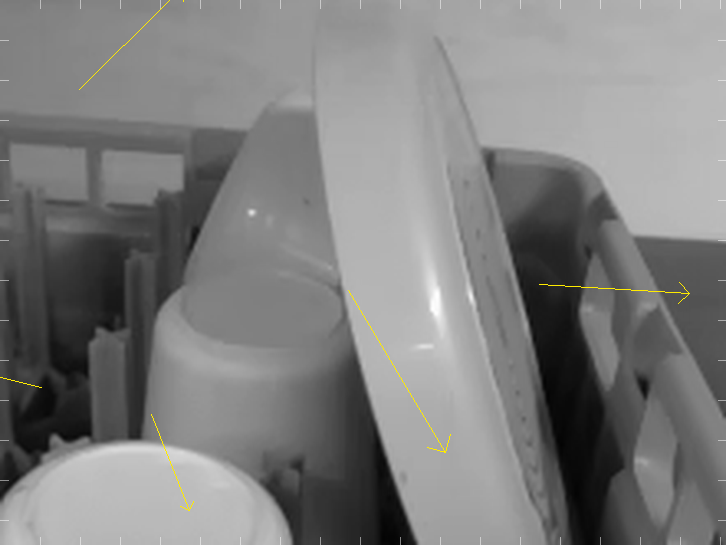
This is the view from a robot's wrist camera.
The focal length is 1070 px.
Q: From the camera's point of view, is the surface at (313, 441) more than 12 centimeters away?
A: Yes
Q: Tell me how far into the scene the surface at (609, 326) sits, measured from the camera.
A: 36.6 centimeters
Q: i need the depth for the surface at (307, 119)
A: 36.3 centimeters
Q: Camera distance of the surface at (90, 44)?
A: 59.4 centimeters
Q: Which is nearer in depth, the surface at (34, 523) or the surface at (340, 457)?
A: The surface at (34, 523)
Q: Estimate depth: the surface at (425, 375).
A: 20.9 centimeters
